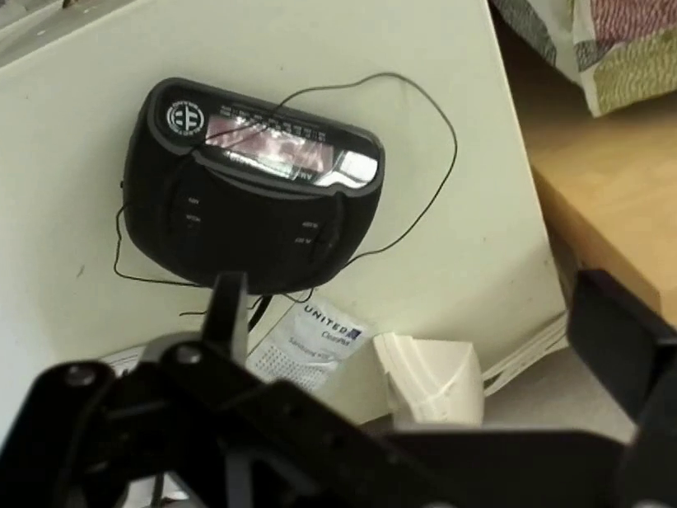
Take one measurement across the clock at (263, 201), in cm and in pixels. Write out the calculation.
Actual size ≈ 13.7 cm
Edge pixels: (125, 163), (367, 231)
Apparent size = √((367 - 125)² + (231 - 163)²) = 251 px
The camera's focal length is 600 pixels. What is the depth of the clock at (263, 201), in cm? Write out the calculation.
Depth = focal length · actual size / apparent size = 600 · 13.7 / 251 = 32.7 cm
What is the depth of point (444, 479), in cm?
7.9
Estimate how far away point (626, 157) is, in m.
0.441
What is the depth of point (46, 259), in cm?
37.1
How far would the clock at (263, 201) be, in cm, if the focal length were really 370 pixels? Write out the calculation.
Depth = focal length · actual size / apparent size = 370 · 13.7 / 251 = 20.2 cm
